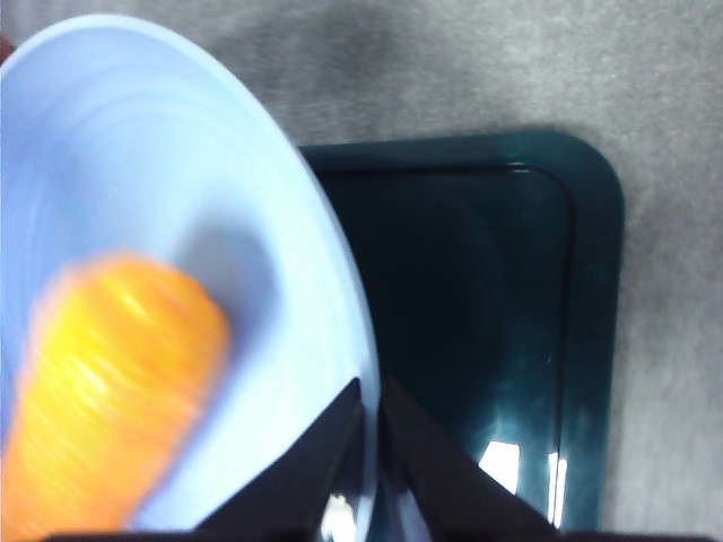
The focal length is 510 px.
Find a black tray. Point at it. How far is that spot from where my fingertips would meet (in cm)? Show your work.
Where the fingertips would meet: pixel (374, 391), depth ≈ 12.3 cm
Black tray: pixel (486, 237), depth ≈ 16.0 cm
Forward = object depth − fingertip depth = 16.0 − 12.3 = 3.7 cm
Right of the fingertips ≈ 3.5 cm
Down from the fingertips ≈ -4.0 cm
Total distance = √(forward² + right² + down²) = √(3.7² + 3.5² + (-4.0)²) = 6.5 cm
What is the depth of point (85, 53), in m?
0.154
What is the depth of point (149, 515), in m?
0.178
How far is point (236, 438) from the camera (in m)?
0.160
